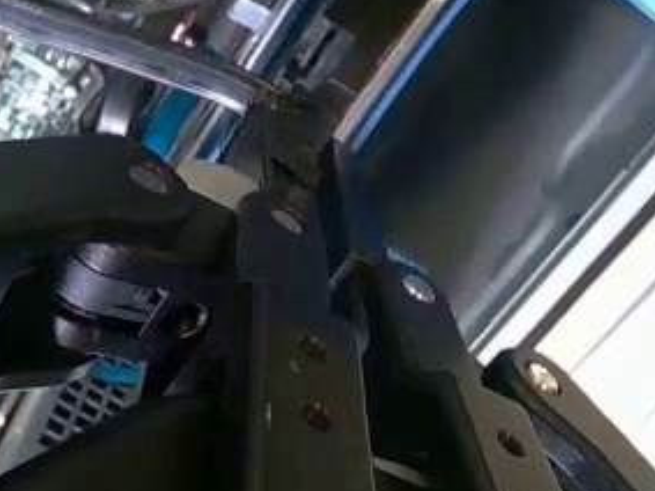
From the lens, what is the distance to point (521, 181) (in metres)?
0.216

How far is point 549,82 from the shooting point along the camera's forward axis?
23.3 cm

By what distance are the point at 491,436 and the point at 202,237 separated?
42 mm

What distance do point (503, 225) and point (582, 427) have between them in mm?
104

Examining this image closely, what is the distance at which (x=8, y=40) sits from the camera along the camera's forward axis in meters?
0.299

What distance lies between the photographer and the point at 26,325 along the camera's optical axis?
0.102 m

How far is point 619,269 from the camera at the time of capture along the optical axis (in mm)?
362

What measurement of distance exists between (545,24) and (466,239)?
74 millimetres

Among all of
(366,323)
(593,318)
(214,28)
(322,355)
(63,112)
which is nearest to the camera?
(322,355)

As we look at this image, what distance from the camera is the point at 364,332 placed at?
0.386 ft

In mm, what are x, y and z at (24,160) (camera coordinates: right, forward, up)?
(-33, 98, 9)

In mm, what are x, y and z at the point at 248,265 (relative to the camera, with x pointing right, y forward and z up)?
(-9, 103, -2)

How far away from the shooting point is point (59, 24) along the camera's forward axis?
0.467ft

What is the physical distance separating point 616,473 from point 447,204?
0.143 m

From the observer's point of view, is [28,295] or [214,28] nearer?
[28,295]

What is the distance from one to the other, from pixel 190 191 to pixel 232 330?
0.029 meters

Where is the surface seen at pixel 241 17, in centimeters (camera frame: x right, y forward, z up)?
(-2.1, 21.9, 5.5)

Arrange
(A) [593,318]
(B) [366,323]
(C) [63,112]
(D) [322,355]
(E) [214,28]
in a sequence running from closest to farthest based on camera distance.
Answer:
(D) [322,355] < (B) [366,323] < (E) [214,28] < (C) [63,112] < (A) [593,318]

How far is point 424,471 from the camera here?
9.5 cm

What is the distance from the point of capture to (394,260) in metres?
0.128

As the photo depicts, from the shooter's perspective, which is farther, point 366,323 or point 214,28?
point 214,28
